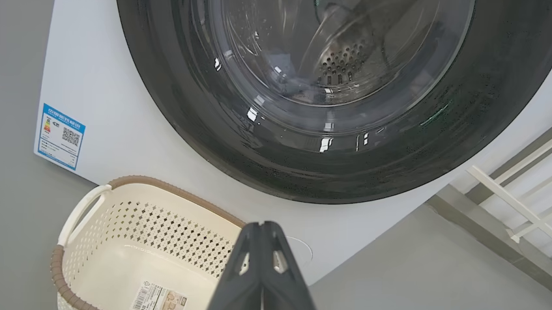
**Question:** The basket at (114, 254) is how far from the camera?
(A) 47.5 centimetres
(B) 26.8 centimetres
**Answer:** A

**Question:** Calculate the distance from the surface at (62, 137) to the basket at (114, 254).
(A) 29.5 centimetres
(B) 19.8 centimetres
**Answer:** B

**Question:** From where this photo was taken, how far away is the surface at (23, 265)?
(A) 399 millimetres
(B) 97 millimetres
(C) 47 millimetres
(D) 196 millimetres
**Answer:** A

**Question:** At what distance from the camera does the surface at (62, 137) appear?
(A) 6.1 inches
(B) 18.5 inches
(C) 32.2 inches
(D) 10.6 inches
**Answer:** B

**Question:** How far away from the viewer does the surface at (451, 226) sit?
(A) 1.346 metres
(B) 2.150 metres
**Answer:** A

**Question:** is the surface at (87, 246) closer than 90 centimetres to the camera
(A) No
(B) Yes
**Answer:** B

